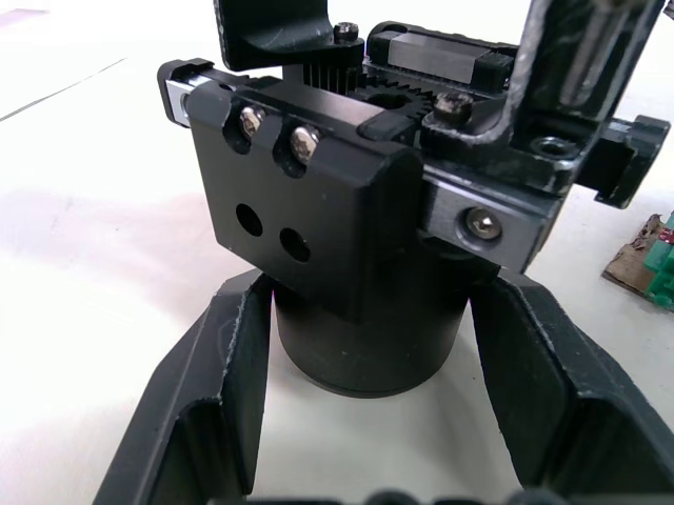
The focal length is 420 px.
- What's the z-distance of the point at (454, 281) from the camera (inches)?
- 3.0 inches
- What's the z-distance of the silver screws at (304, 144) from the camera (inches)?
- 2.3 inches
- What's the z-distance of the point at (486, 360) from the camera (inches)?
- 3.2 inches
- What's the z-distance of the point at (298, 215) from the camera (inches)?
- 2.4 inches
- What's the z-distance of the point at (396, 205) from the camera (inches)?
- 2.3 inches
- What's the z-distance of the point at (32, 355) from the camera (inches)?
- 4.1 inches
